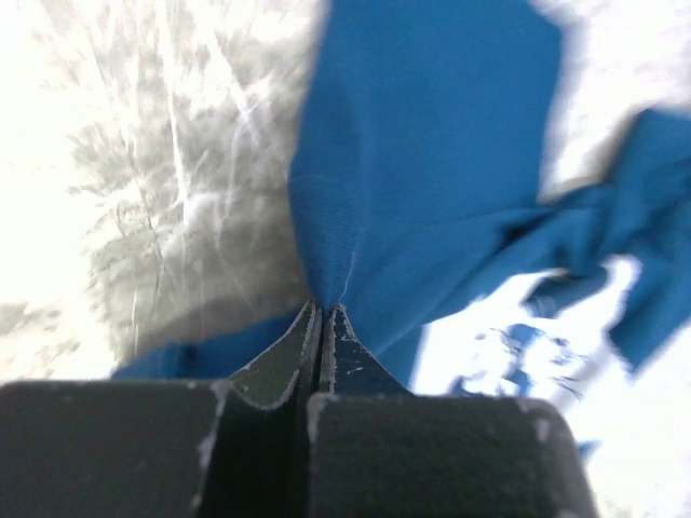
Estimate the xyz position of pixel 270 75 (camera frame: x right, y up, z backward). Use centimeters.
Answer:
(-3.4, 8.7, -19.6)

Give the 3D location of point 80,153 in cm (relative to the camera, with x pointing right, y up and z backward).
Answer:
(-10.5, 4.3, -16.7)

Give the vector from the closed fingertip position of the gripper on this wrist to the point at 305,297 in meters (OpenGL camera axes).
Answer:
(-0.014, -0.001, -0.070)

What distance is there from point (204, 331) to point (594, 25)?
325 millimetres

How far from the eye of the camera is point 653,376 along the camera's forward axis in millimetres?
389

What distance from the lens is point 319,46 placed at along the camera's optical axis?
20.4 centimetres

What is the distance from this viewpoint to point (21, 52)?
15.4 cm

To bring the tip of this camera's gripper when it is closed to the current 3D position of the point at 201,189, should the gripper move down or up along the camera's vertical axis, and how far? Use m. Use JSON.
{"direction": "up", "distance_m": 0.050}

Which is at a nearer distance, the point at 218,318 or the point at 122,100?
the point at 122,100

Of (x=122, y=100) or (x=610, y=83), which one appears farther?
(x=610, y=83)

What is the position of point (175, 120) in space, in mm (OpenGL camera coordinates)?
(-72, 61, -180)

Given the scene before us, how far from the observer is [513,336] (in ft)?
0.95

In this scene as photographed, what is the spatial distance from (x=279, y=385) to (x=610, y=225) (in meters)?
0.30

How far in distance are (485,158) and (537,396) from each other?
0.18 m

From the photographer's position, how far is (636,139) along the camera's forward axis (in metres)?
0.32

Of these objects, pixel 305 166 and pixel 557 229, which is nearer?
pixel 305 166

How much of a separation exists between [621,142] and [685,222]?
8.1 cm

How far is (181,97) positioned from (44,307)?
0.338 feet

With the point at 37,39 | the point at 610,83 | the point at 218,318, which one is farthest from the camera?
the point at 610,83

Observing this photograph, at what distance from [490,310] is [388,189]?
4.23 inches

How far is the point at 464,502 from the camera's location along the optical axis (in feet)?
0.09

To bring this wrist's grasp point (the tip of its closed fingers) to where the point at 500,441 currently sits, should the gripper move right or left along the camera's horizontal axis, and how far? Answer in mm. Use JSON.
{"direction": "right", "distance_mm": 17}

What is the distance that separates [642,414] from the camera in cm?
39.0

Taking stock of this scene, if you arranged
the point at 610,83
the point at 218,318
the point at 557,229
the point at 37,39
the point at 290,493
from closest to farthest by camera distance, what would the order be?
the point at 290,493 → the point at 37,39 → the point at 218,318 → the point at 557,229 → the point at 610,83

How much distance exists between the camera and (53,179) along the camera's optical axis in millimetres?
164

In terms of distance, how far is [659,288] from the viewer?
1.066ft

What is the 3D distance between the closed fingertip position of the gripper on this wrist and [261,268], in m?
0.07
